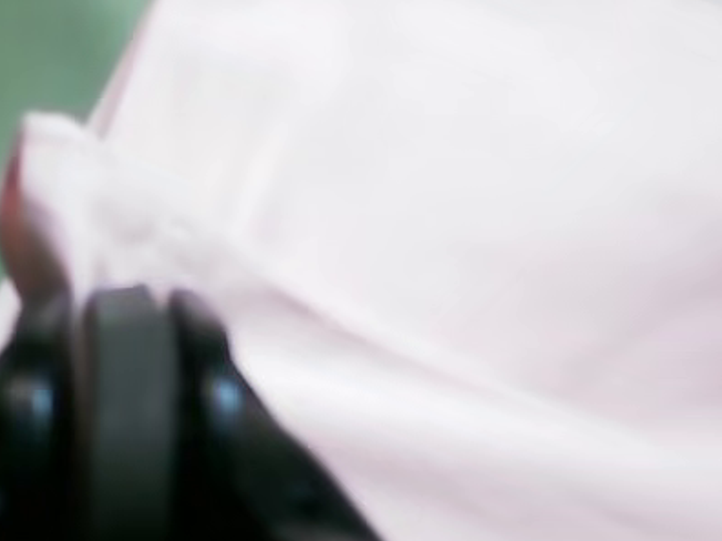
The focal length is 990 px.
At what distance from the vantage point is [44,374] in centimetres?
10.1

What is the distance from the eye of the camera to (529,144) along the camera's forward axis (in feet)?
0.611

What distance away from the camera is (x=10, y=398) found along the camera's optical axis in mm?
93

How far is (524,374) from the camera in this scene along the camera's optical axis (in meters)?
0.172

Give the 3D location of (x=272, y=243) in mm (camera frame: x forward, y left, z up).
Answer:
(165, 15, 4)

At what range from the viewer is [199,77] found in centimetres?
17.1

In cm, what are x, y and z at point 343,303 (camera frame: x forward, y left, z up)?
(16.5, 0.4, -0.6)

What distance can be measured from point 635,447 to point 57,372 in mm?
103

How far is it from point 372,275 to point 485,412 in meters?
0.028

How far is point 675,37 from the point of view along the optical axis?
204 millimetres

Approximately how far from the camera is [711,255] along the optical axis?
18.8cm

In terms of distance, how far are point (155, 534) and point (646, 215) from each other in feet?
0.388

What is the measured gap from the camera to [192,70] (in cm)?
17.1

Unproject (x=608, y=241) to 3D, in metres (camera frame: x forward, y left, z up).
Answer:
(0.184, -0.039, 0.004)

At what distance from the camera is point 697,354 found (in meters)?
0.184

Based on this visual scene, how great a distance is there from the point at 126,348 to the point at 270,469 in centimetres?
2.0
